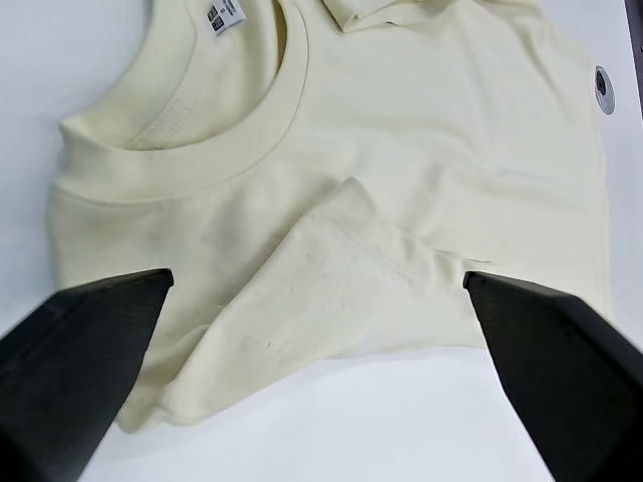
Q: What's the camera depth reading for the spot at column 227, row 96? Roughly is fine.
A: 155 mm
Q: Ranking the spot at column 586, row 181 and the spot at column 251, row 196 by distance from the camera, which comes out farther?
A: the spot at column 586, row 181
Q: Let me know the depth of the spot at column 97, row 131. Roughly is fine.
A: 129 mm
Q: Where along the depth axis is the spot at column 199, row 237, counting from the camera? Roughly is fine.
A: 146 mm
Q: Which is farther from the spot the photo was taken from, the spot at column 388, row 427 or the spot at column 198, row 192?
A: the spot at column 388, row 427
